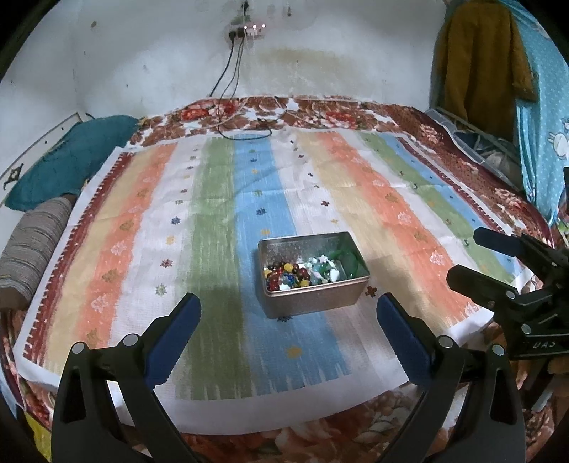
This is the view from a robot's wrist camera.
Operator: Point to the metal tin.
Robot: (313, 296)
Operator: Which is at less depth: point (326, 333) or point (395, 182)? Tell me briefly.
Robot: Point (326, 333), it seems.
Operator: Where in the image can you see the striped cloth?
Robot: (221, 199)
